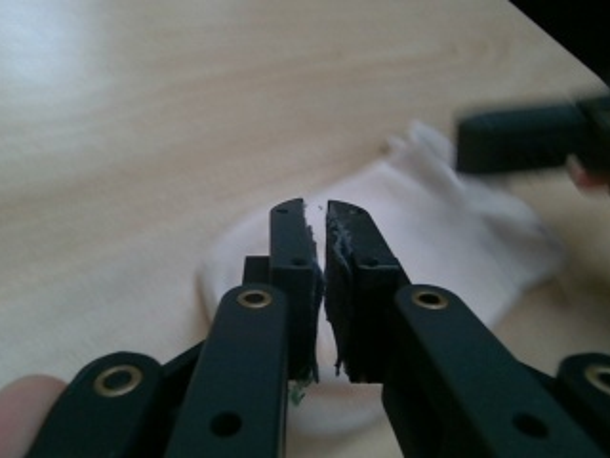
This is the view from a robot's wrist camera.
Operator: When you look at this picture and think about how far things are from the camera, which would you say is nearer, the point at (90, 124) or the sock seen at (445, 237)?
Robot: The point at (90, 124).
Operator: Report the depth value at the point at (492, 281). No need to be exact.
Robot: About 0.19 meters.
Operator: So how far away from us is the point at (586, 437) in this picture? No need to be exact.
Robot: About 0.05 meters.
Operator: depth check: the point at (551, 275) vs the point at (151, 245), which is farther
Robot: The point at (551, 275).
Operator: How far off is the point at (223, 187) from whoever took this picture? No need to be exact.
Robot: About 0.16 meters.
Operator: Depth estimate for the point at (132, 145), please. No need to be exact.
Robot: About 0.15 meters.
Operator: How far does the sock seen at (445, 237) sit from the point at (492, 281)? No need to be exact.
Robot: About 0.03 meters.
